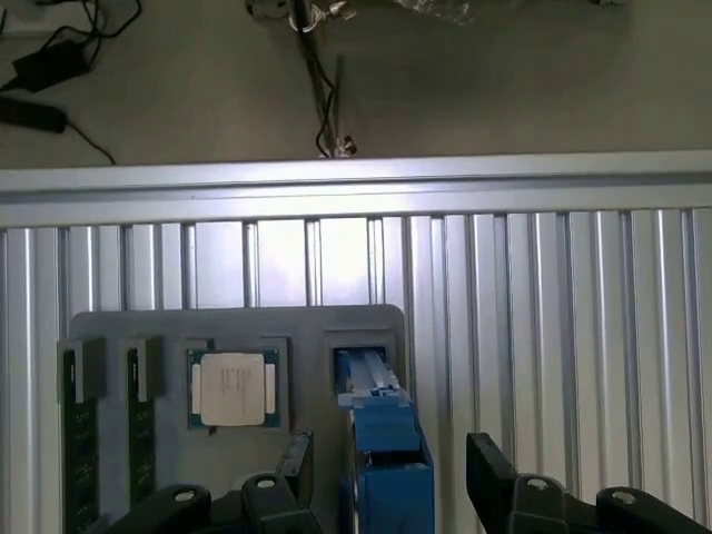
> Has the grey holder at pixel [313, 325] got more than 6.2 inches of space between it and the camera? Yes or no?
Yes.
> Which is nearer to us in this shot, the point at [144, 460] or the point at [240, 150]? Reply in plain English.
It looks like the point at [144, 460] is nearer.
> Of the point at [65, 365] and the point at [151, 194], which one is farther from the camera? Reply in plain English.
I think the point at [151, 194].
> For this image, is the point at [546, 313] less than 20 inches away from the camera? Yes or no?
Yes.
